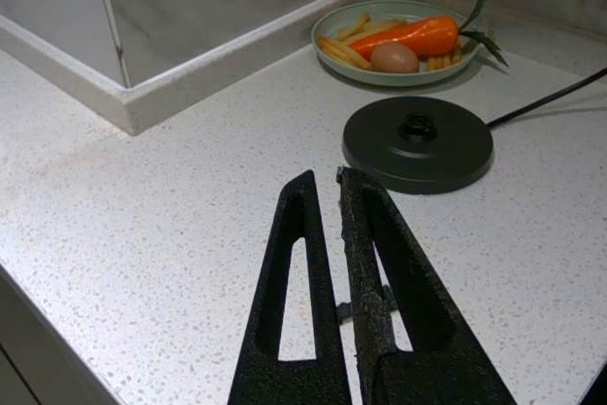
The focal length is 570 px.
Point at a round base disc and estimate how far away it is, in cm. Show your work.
Pixel: (416, 138)
Edge pixels: (342, 145), (492, 145)
Size in pixels = 492 - 342 = 150 px
Physical size ≈ 13.7 cm
Depth = focal length × physical size / size in pixels = 570 × 13.7 / 150 = 52.1 cm
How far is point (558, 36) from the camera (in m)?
0.636
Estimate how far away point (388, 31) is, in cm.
65.0
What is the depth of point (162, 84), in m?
0.579
